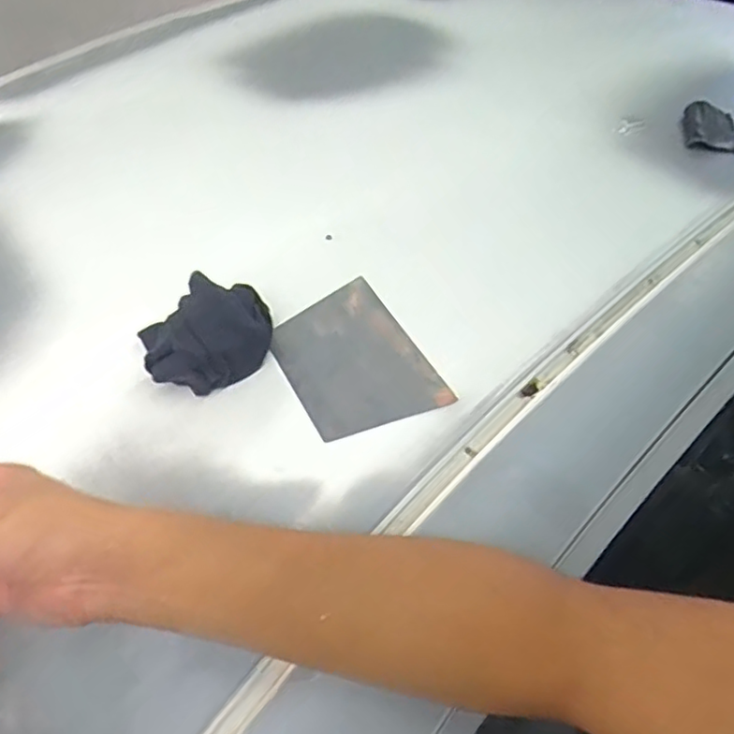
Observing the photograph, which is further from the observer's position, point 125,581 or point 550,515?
point 550,515

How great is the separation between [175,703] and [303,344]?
0.254m

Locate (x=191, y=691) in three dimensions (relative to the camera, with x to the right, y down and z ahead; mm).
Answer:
(-103, 190, 377)

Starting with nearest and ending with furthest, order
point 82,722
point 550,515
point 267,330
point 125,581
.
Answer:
point 125,581 < point 82,722 < point 550,515 < point 267,330

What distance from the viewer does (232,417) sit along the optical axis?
0.466 metres

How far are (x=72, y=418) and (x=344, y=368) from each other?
0.212m

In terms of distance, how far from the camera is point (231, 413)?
1.538 ft

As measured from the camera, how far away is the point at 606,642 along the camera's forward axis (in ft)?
0.997

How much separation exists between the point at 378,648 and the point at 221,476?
17.0cm

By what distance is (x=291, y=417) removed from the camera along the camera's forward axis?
18.23 inches

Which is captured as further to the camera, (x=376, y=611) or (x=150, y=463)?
(x=150, y=463)

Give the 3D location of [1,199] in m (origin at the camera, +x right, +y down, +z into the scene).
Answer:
(-0.396, -0.181, 0.697)

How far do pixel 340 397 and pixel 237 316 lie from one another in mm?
96

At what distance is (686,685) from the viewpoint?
27.6 cm

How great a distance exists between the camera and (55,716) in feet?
1.212

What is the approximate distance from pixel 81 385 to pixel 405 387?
0.257 metres

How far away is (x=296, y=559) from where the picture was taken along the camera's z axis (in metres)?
0.324

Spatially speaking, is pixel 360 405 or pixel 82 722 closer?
pixel 82 722

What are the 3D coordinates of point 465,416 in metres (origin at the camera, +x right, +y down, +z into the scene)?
(0.069, 0.034, 0.448)

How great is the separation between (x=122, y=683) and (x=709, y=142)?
0.687 metres

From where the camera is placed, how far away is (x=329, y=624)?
12.65 inches

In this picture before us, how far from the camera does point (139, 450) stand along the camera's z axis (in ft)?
1.503

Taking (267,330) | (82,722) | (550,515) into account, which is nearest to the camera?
(82,722)
